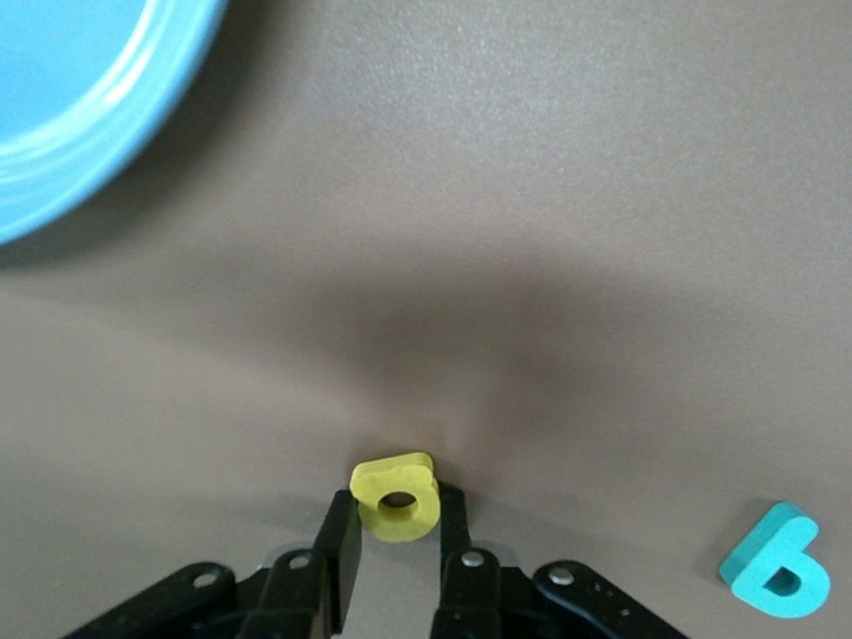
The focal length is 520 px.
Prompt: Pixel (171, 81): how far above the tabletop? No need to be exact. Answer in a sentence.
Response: Measured up from the tabletop, pixel (171, 81) is at 3 centimeters.

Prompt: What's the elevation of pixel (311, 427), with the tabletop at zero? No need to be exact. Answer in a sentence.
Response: Measured up from the tabletop, pixel (311, 427) is at 0 centimeters.

